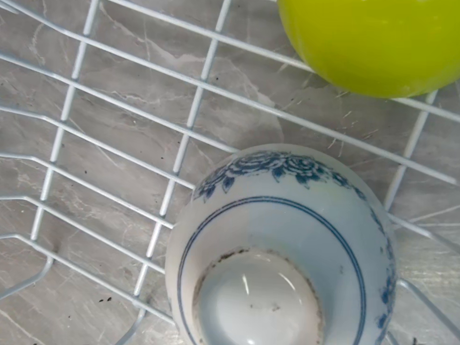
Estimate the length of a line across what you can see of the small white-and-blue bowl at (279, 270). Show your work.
True size ≈ 9.5 cm
Edge pixels: (178, 220), (387, 324)
Size in the image = sqrt((387 - 178)^2 + (324 - 220)^2) = 233 px
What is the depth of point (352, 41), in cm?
11.9
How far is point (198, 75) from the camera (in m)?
0.198
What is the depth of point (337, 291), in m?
0.116
